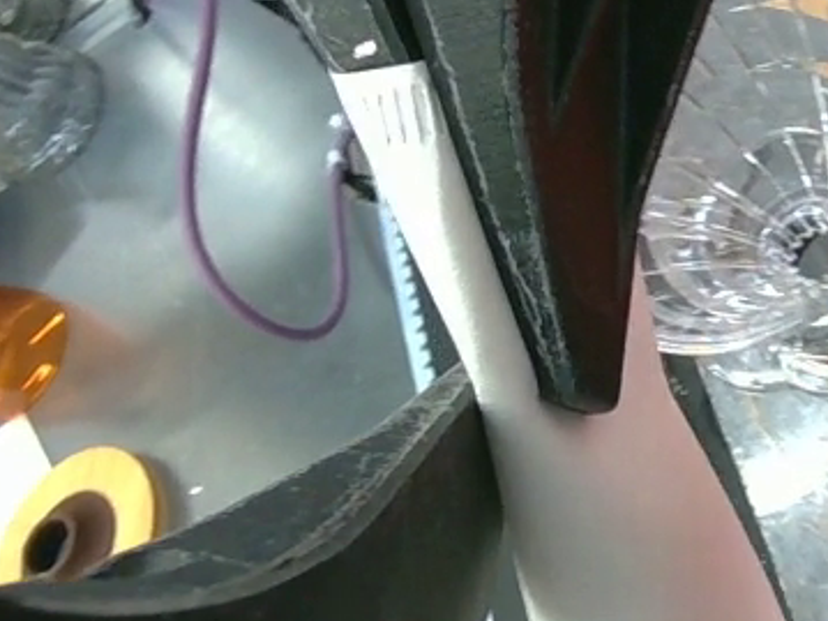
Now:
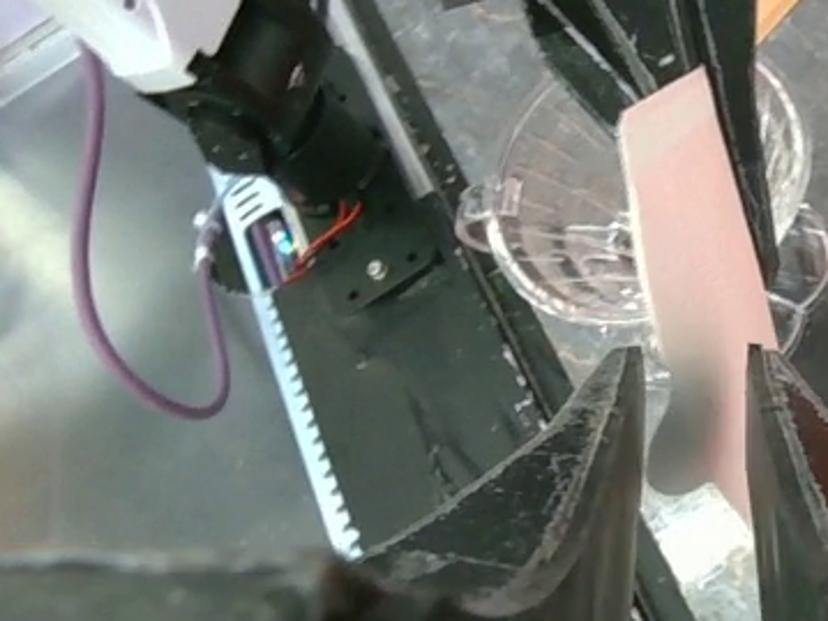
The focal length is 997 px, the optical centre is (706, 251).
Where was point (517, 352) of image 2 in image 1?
hidden
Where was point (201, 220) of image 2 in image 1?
[336, 121]
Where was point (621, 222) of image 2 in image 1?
[717, 196]
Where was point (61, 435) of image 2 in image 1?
[205, 328]
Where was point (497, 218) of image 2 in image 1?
moved
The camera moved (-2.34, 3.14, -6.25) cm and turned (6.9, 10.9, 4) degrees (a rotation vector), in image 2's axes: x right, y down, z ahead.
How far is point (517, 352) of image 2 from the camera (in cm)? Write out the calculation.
Same point in image 1: hidden, so can't triangulate
Depth ~ 53.7 cm
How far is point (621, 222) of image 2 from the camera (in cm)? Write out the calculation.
Same point in image 1: (717, 196)
Lens distortion: small
With the camera's turn undone = (717, 196) rotated by (-6.9, -10.9, -4) degrees = (526, 323)
Parallax in y = 323 - 222 = 101 px
Pixels from centre = 323 - 251 = 72 px
Depth = (focal length * move down - pixels from centre * move ahead) / parallax = (997 * 3.14 - 72 * (-6.25)) / 101 = (3130.58 - (-450)) / 101 = 3580.58 / 101 = 35.5 cm
